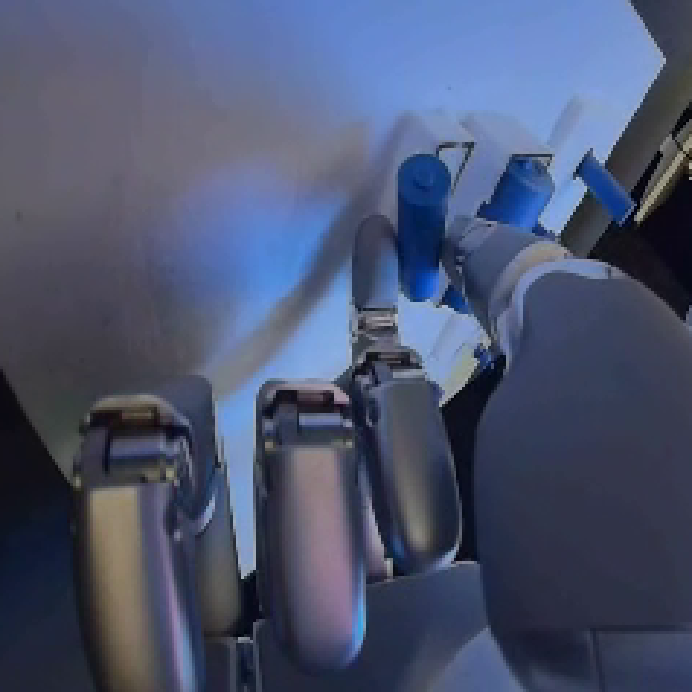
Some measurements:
Q: How much distance separates the camera from the spot at (341, 204)? Tell me briefly.
A: It's roughly 4.4 inches from the lens.
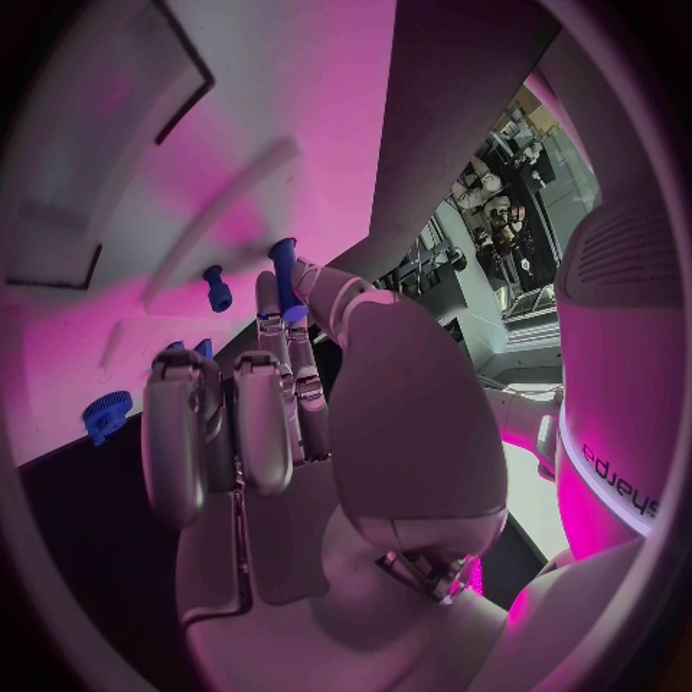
Q: How much distance separates the camera from the blue peg seen at (284, 265)? Tell me briefly.
A: It's roughly 4.7 inches from the lens.
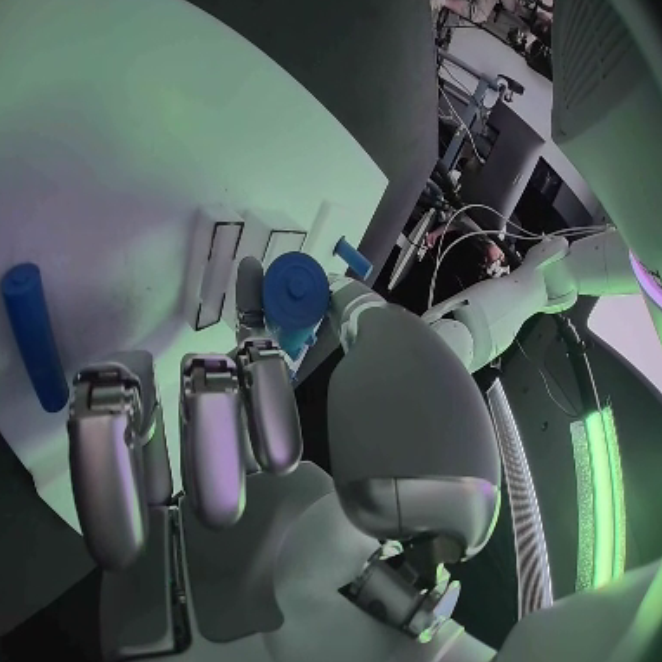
Q: How much distance separates the camera from the spot at (293, 73)? Tell me briefly.
A: It's roughly 3.5 inches from the lens.
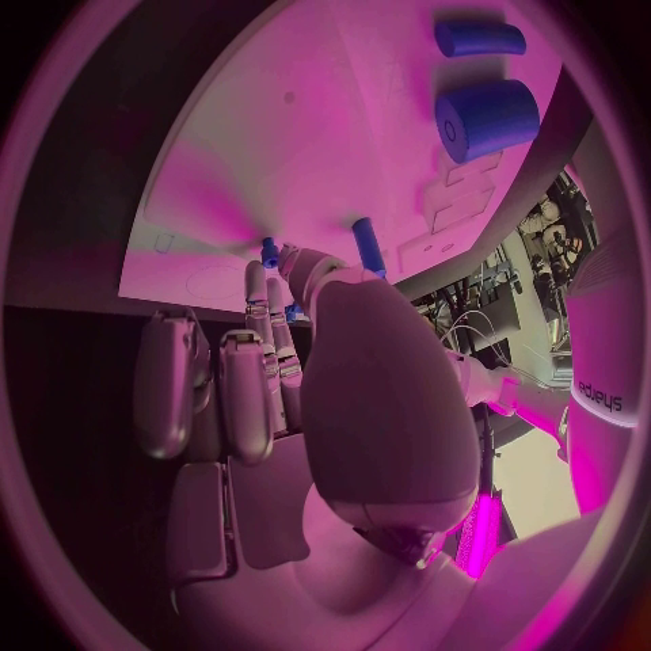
Q: How much distance separates the camera from the spot at (201, 176)? Tell me briefly.
A: It's roughly 2.8 inches from the lens.
